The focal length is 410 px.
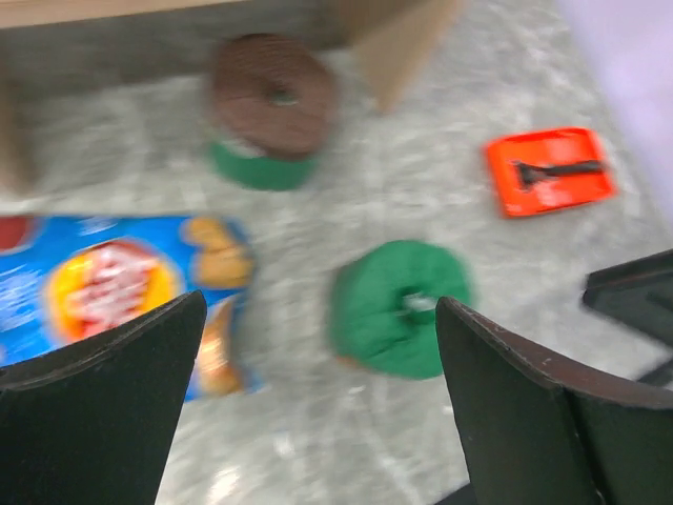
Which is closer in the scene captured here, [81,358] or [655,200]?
[81,358]

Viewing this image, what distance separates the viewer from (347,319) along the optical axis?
1.044ft

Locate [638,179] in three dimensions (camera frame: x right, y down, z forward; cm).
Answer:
(43.9, -11.0, 58.9)

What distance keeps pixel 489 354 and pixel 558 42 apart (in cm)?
68.6

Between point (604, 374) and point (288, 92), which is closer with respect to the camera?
point (604, 374)

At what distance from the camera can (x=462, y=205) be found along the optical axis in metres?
0.50

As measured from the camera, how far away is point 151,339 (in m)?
0.11

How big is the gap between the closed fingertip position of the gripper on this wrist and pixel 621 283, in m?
0.21

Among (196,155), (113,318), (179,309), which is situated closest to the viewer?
(179,309)

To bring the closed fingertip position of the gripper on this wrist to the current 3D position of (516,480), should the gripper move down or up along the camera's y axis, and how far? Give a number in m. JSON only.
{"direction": "down", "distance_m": 0.029}

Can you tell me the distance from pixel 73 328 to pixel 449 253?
303mm

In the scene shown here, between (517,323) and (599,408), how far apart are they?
1.521ft

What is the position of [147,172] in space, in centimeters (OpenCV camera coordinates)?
(-18.9, -8.4, 41.2)

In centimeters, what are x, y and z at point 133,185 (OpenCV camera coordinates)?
(-20.0, -6.9, 40.6)

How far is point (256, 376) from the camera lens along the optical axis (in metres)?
0.40

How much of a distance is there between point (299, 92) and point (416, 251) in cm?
16.9

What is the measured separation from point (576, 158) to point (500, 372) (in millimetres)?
560

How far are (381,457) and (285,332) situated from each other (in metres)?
0.16

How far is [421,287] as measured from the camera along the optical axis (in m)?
0.34

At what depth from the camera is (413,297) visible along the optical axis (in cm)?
33.4

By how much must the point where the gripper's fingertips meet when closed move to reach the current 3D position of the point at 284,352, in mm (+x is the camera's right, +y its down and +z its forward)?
(-44, 79, 257)

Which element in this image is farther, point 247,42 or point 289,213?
point 289,213

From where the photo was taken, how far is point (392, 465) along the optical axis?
1.341ft

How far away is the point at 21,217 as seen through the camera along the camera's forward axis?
351 mm

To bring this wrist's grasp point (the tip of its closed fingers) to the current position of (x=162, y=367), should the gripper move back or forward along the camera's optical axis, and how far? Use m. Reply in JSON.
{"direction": "back", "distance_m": 0.036}

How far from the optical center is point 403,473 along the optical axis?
410 mm

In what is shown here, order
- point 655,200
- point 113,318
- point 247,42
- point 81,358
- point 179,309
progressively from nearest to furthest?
point 81,358 → point 179,309 → point 113,318 → point 247,42 → point 655,200
